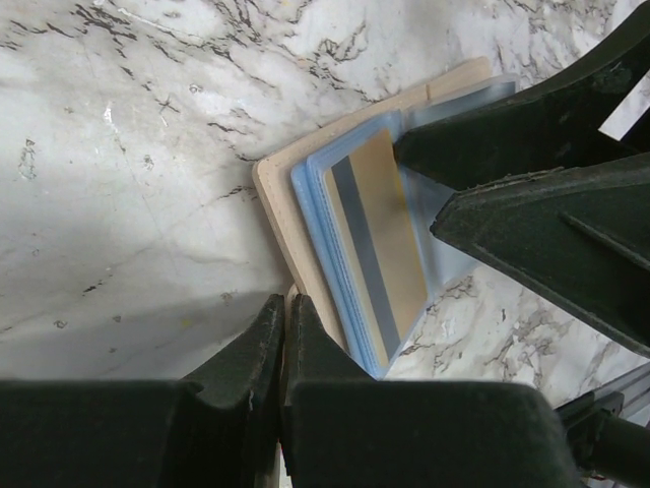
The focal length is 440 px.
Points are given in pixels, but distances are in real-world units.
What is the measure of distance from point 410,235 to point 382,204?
2.6cm

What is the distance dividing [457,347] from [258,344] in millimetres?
192

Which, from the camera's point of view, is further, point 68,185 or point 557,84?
point 557,84

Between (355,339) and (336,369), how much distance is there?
9.0 centimetres

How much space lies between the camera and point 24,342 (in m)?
0.110

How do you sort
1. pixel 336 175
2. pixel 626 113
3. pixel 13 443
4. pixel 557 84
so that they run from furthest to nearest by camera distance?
pixel 626 113 → pixel 557 84 → pixel 336 175 → pixel 13 443

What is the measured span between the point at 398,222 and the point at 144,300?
4.28 inches

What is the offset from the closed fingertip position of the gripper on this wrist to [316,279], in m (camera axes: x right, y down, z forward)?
(0.008, -0.008, 0.012)

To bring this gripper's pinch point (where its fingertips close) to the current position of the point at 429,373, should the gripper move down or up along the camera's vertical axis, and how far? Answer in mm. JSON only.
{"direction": "down", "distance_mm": 51}

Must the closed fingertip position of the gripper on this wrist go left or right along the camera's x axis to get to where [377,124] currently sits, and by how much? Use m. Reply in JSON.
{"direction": "right", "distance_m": 0.033}

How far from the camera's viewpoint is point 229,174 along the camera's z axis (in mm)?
143

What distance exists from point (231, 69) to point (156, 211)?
0.051 meters

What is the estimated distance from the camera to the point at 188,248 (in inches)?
5.39

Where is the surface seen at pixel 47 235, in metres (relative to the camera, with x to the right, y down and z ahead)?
(-0.071, -0.002, 0.110)

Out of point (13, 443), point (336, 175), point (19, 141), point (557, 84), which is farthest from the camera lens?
point (557, 84)

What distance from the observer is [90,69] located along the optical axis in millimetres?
111

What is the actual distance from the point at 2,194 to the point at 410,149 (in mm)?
144

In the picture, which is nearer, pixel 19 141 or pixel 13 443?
pixel 13 443

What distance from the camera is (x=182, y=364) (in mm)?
141

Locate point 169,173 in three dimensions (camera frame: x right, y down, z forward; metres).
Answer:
(-0.046, -0.021, 0.129)

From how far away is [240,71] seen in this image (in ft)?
0.459

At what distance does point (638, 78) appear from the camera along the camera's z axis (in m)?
0.180

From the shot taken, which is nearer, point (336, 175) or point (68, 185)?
point (68, 185)

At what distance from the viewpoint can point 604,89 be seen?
18.1 cm

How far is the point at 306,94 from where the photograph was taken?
0.523ft

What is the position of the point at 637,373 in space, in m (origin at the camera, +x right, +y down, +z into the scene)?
(0.418, 0.174, 0.593)

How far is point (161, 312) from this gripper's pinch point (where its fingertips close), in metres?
0.041
